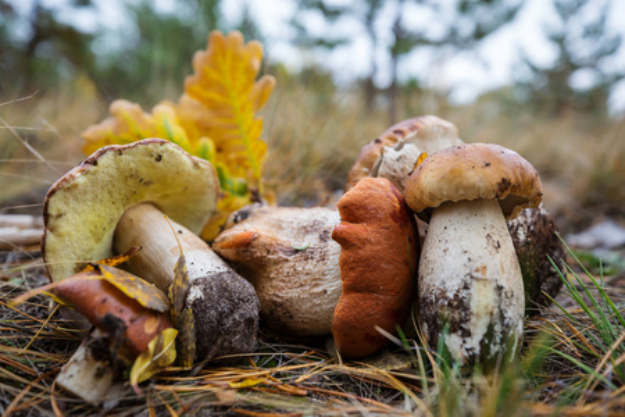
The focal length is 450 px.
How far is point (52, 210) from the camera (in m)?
0.221
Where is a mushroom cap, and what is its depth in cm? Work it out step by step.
Location: (117, 192)
Opposite edges: (43, 235), (207, 161)
Span in pixels = √((207 − 43)² + (235 − 161)²) = 180 px
Actual span ≈ 9.7 cm
Depth = focal length × actual span / span in pixels = 450 × 9.7 / 180 = 24.2 cm
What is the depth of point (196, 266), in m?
0.247
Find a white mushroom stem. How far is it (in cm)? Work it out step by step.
Location: (471, 281)
Opposite edges: (461, 202), (481, 362)
Span in pixels = √((481 − 461)² + (362 − 202)²) = 161 px
Actual span ≈ 7.8 cm
Depth = focal length × actual span / span in pixels = 450 × 7.8 / 161 = 21.8 cm
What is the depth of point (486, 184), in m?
0.208
